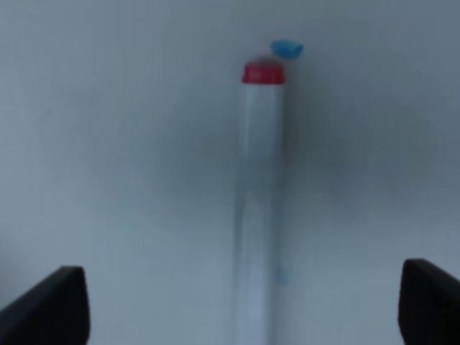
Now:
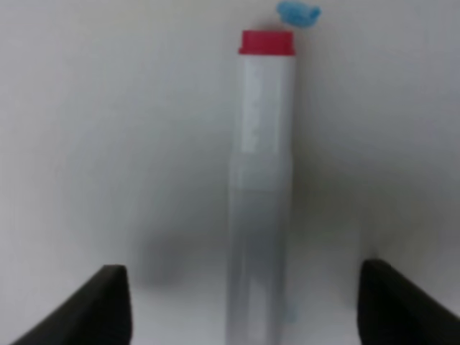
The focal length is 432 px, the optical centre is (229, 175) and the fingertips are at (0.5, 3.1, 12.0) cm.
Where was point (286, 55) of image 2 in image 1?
[278, 84]
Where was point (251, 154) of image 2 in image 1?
[251, 157]
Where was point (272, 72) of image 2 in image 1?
[267, 96]
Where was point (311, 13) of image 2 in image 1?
[296, 48]
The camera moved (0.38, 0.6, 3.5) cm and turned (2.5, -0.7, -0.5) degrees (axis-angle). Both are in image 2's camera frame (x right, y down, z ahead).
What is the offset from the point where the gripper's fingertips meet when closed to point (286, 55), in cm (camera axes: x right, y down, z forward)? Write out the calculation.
In image 1: (278, 84)
Lens distortion: small
Without the rotation = (278, 84) rotated by (-2.5, 0.7, 0.5) degrees = (284, 104)
Shift in y = 104 - 55 = 49 px
Pixels from centre = 104 - 175 = -71 px
Depth = (focal length * move down - pixels from centre * move ahead) / shift = (432 * 0.6 - (-71) * 3.5) / 49 = (259.2 - (-248.5)) / 49 = 507.7 / 49 = 10.4 cm
Right of the camera = (x - centre x) * depth / focal length = (286 - 229) * 10.4 / 432 = 1.4 cm
Down from the camera = (y - centre y) * depth / focal length = (55 - 175) * 10.4 / 432 = -2.9 cm
Offset = (right, down, depth) - fingertips = (1.4, -2.9, 10.4) - (0.5, 3.1, 12.0) = (0.9, -6.0, -1.6) cm
Between the fingers? no
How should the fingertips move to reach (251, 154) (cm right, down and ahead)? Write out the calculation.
In image 1: (251, 157)
Lens distortion: small
Without the rotation = (251, 157) rotated by (-2.5, 0.7, 0.5) degrees = (256, 176)
Shift in y = 176 - 154 = 22 px
Pixels from centre = 176 - 175 = 1 px
Depth = (focal length * move down - pixels from centre * move ahead) / shift = (432 * 0.6 - 1 * 3.5) / 22 = (259.2 - 3.5) / 22 = 255.7 / 22 = 11.6 cm
Right of the camera = (x - centre x) * depth / focal length = (251 - 229) * 11.6 / 432 = 0.6 cm
Down from the camera = (y - centre y) * depth / focal length = (154 - 175) * 11.6 / 432 = -0.6 cm
Offset = (right, down, depth) - fingertips = (0.6, -0.6, 11.6) - (0.5, 3.1, 12.0) = (0.1, -3.7, -0.4) cm
Between the fingers? no
